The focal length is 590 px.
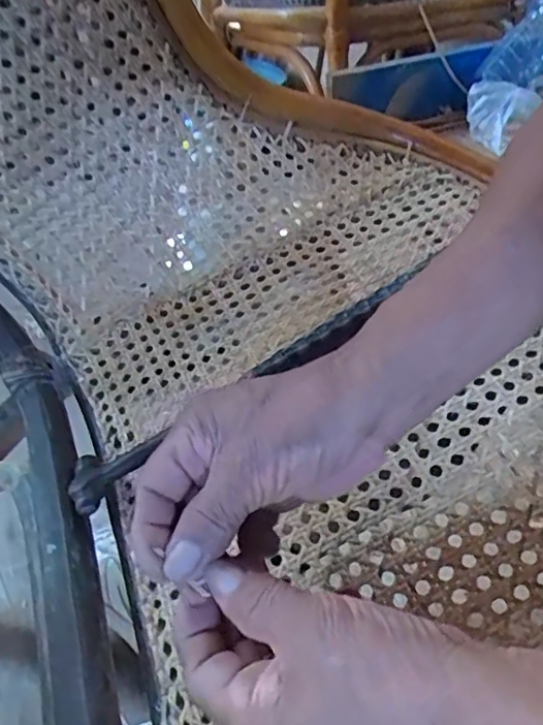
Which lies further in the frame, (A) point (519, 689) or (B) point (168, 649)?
(B) point (168, 649)

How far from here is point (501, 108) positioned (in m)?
0.76

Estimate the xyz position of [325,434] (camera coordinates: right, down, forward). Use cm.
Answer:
(2.3, 3.0, 24.8)

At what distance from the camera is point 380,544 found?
314mm

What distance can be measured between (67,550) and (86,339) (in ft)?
0.59

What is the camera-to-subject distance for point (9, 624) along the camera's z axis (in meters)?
0.62

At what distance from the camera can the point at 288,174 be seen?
500 mm

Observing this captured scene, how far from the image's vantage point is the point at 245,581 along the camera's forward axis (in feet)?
0.80

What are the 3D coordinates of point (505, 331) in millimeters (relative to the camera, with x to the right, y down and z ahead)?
(111, -15, 274)

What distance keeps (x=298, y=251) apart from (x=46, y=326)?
214mm

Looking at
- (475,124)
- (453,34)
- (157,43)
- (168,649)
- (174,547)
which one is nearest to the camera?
(174,547)

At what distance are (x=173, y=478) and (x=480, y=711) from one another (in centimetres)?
15.0

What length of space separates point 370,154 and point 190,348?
230 millimetres

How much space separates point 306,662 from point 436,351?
137 mm

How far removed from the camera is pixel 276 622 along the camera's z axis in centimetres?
22.7

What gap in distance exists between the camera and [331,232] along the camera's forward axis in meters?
0.48

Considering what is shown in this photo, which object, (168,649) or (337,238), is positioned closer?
(168,649)

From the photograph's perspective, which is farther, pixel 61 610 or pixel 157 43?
pixel 157 43

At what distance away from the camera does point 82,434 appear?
604 mm

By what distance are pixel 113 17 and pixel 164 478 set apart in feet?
1.07

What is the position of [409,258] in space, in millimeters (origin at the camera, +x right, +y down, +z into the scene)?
(105, -79, 446)

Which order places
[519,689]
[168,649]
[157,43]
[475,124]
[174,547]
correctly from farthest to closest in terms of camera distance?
1. [475,124]
2. [157,43]
3. [168,649]
4. [174,547]
5. [519,689]

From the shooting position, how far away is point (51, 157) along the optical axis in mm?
442
